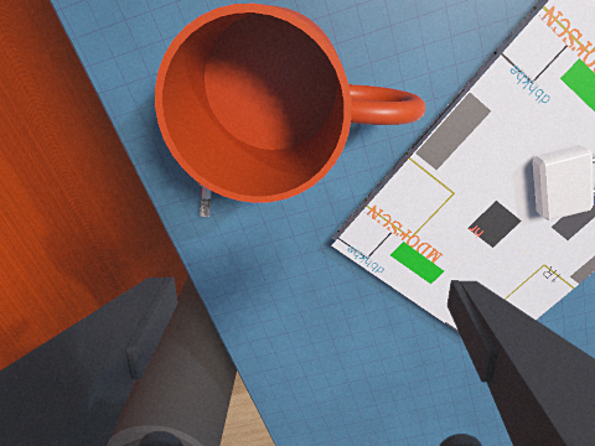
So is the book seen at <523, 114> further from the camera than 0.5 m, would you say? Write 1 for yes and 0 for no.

0

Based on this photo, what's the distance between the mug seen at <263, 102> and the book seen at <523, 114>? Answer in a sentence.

I get 0.142 m.

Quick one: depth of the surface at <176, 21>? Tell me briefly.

Estimated at 0.236 m.

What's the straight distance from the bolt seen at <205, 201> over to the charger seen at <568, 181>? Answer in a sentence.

It's about 0.207 m.

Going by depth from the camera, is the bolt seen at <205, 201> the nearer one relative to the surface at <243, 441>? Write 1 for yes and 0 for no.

1

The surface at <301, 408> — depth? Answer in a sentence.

The depth is 0.353 m.

